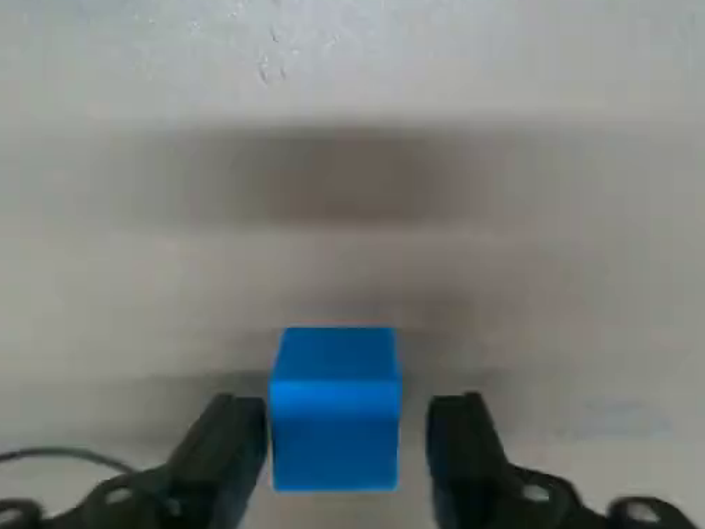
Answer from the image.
### Quick check: width of the blue cube? Tell me briefly.
Best guess: 3.4 centimeters.

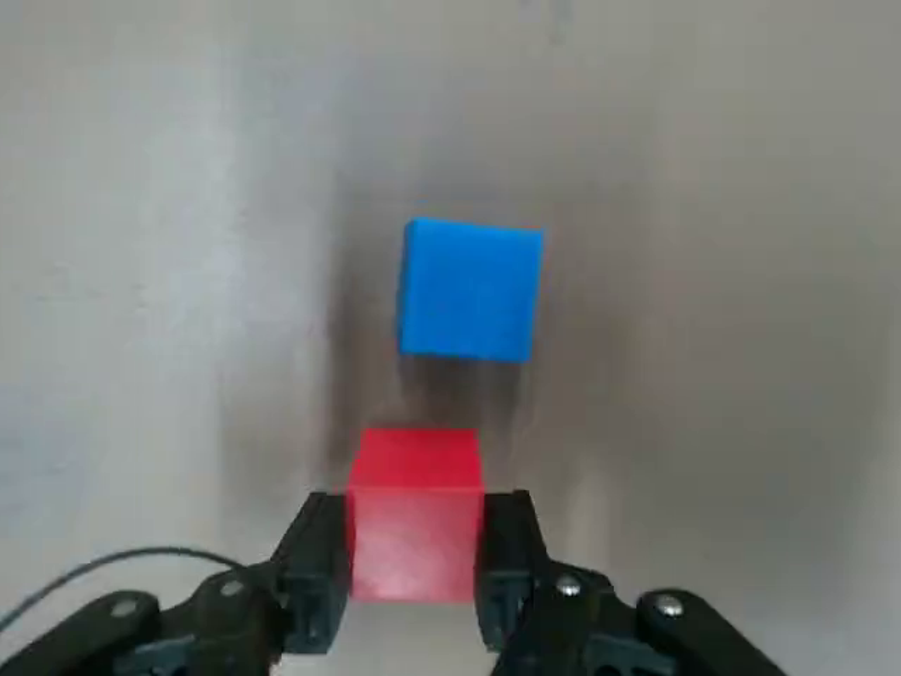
### Quick check: width of the red magnetic block at (414,514)? Tell me briefly.
Best guess: 3.1 centimeters.

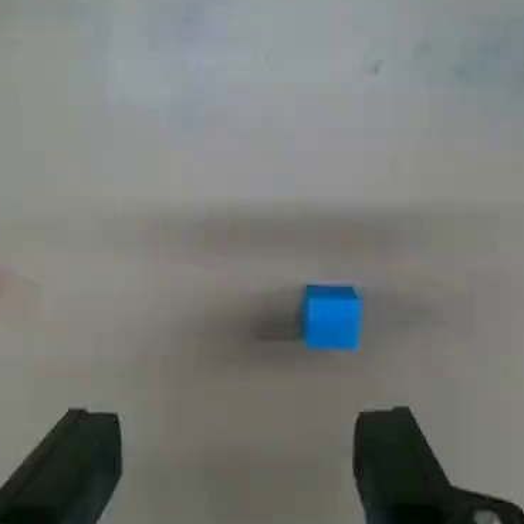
### Quick check: width of the blue magnetic block? Tell me briefly.
Best guess: 3.9 centimeters.

